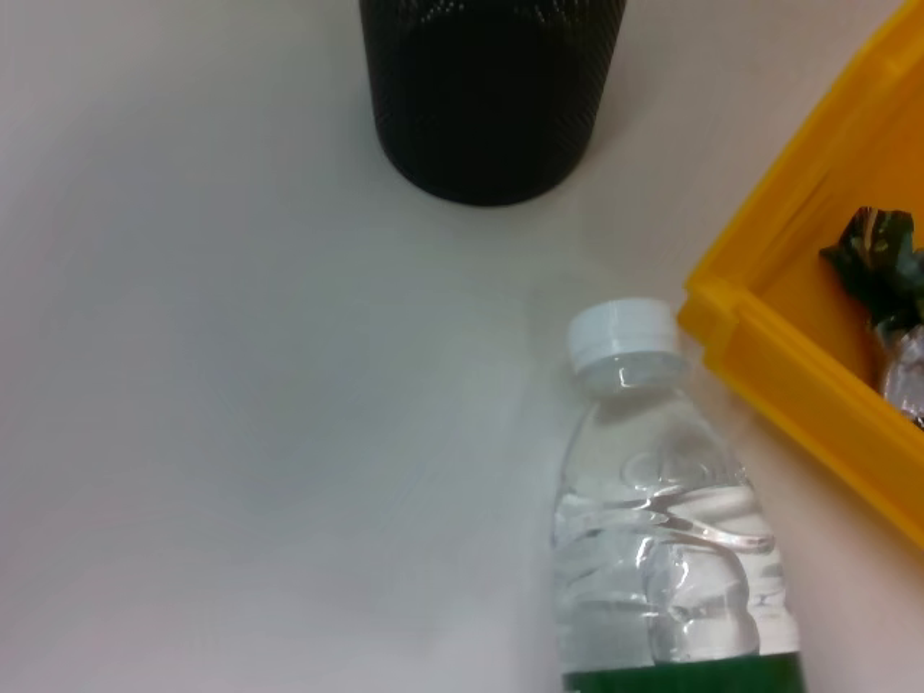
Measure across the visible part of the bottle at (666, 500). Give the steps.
Actual span ~ 5.4 cm
Edges: (556, 512), (753, 491)
Span in pixels = sqrt((753 - 556)**2 + (512 - 491)**2) = 198 px
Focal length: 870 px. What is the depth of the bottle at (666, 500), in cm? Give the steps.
Depth = focal length * actual span / span in pixels = 870 * 5.4 / 198 = 23.7 cm
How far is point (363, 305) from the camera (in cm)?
29.3
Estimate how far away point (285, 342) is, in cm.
28.7
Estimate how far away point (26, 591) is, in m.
0.256
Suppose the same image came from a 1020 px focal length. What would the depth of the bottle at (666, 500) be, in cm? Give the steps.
Depth = focal length * actual span / span in pixels = 1020 * 5.4 / 198 = 27.8 cm
